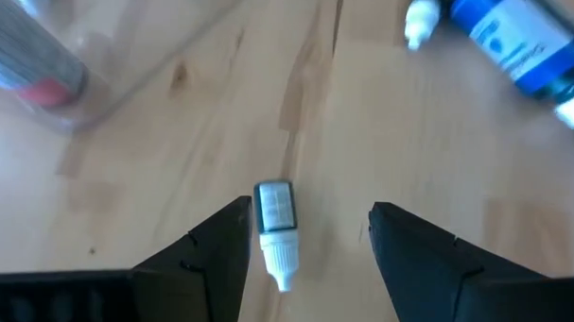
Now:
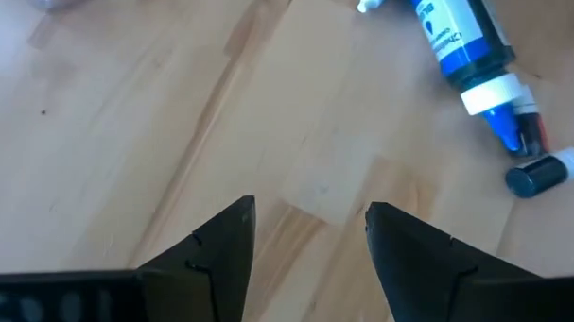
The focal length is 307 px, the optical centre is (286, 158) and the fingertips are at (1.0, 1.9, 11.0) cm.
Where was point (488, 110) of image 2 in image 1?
out of view
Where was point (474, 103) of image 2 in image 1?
out of view
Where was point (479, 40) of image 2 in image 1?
[566, 48]
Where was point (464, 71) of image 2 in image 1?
[557, 83]
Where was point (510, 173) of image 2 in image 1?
out of view
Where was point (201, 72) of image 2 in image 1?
[262, 154]
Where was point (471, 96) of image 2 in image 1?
[571, 108]
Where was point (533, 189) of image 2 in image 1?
out of view
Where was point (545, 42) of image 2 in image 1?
out of view
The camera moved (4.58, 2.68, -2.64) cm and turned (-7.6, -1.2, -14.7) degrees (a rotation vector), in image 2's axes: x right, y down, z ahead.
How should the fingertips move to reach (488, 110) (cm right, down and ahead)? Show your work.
Match in image 1: out of view, so can't triangulate
Depth by eye ≈ 16.6 cm
Right of the camera ≈ 11.1 cm
Down from the camera ≈ -2.6 cm
From the fingertips = (right, down, depth) - fingertips = (11.1, -2.6, 16.6) - (1.0, 1.9, 11.0) = (10.1, -4.5, 5.6) cm
Between the fingers? no
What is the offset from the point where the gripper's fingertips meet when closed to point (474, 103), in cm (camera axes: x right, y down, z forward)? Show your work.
Match in image 1: out of view, so can't triangulate
Depth by eye ≈ 16.9 cm
Right of the camera = (x - centre x) · depth / focal length = (474 - 286) · 16.9 / 307 = 10.3 cm
Down from the camera = (y - centre y) · depth / focal length = (103 - 158) · 16.9 / 307 = -3.0 cm
From the fingertips = (right, down, depth) - fingertips = (10.3, -3.0, 16.9) - (1.0, 1.9, 11.0) = (9.3, -4.9, 5.9) cm
Between the fingers? no
